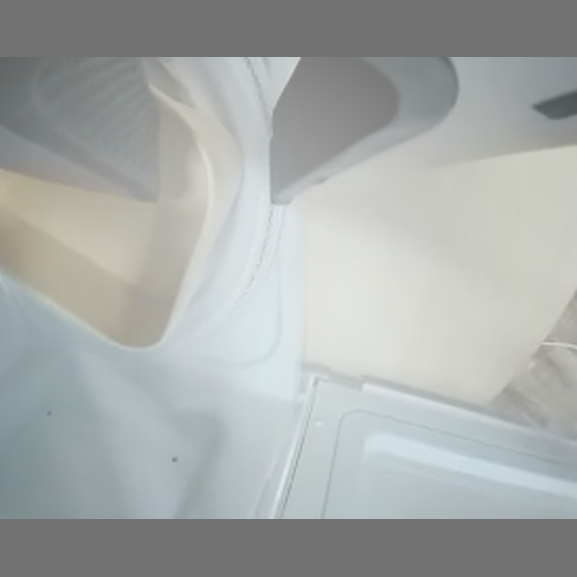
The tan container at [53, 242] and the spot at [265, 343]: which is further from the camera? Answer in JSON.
{"answer": "spot at [265, 343]"}

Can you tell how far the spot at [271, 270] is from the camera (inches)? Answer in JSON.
{"answer_in": 6.8}

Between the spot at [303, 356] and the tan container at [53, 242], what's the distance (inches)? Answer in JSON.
{"answer_in": 7.2}

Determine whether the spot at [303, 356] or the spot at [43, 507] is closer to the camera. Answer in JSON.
{"answer": "spot at [43, 507]"}

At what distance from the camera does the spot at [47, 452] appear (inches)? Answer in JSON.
{"answer_in": 6.2}

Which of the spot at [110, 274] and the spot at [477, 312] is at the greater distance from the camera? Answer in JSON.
{"answer": "spot at [477, 312]"}

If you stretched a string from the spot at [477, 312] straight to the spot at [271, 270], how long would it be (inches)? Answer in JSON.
{"answer_in": 5.3}

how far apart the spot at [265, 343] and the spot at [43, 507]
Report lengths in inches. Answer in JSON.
{"answer_in": 6.9}

